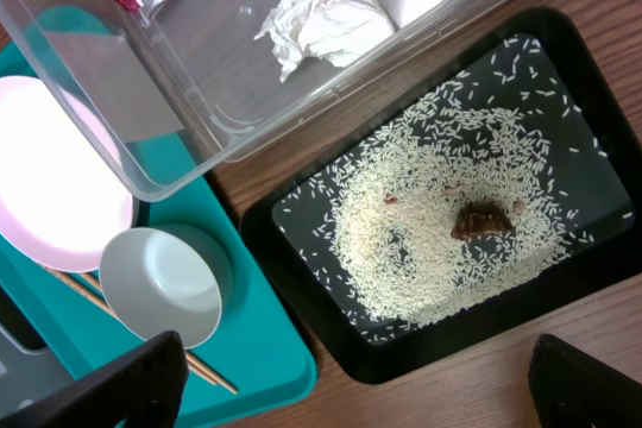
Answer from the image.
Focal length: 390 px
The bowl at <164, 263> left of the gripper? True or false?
True.
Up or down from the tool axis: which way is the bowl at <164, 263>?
Down.
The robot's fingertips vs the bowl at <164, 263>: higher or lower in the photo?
Lower.
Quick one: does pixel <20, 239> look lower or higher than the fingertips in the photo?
Higher.
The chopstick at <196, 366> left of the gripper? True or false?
True.
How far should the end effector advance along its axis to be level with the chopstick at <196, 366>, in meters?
About 0.23 meters.
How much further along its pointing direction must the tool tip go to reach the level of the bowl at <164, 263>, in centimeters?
About 25 centimeters.
